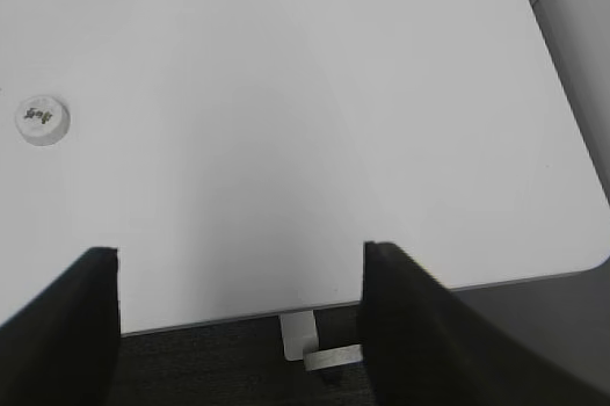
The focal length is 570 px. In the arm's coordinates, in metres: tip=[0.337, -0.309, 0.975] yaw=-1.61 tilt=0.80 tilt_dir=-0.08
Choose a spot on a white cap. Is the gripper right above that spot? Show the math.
White cap: pixel (42, 116)
Going straight down, the gripper lands at: (216, 376)
Gap right in the picture ≈ -0.112 m
Gap up in the picture ≈ 0.138 m
Picture right, in the arm's axes = (cos(yaw), sin(yaw)) = (cos(-1.61), sin(-1.61)) = (-0.039, -0.999)
Picture up, in the arm's axes = (-sin(yaw), cos(yaw)) = (0.999, -0.039)
Move = gap right · picture right + gap up · picture up = -0.112 · (-0.039, -0.999) + 0.138 · (0.999, -0.039) = (0.142, 0.107) m
Goal = tip + move = (0.337, -0.309) + (0.142, 0.107) = (0.479, -0.202) m
Distance to move = √(0.142² + 0.107²) = 0.178 m
Lined up (within 0.02 m)? 0.178 ≥ 0.02, so no
